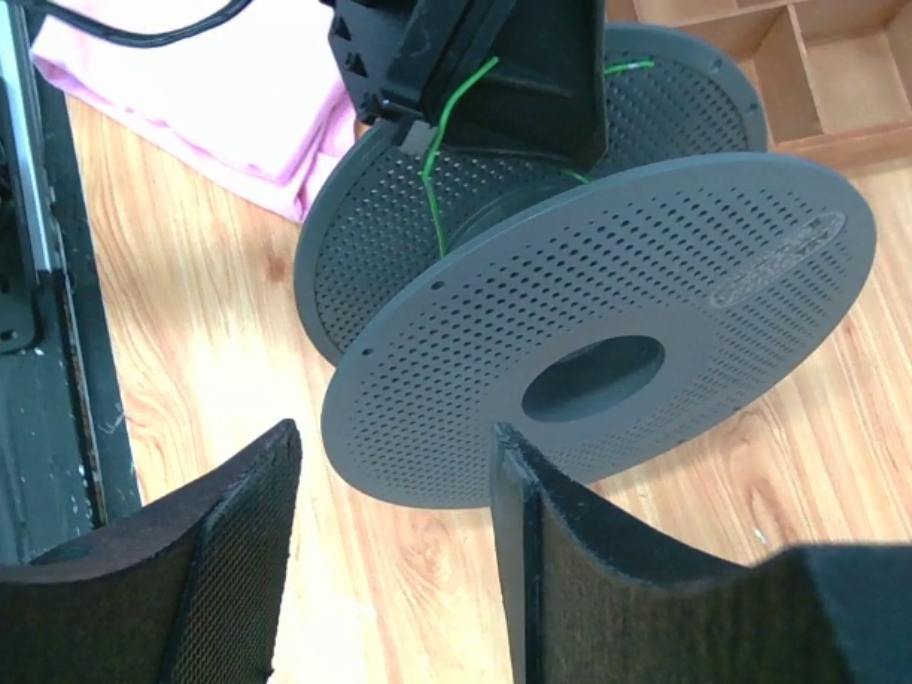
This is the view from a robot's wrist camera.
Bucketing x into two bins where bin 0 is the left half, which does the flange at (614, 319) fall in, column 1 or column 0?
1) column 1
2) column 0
1)

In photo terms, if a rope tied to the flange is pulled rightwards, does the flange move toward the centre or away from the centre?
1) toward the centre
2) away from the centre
2)

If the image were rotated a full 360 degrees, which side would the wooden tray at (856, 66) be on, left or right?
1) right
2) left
1)

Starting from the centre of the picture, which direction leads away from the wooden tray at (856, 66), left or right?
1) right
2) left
2)

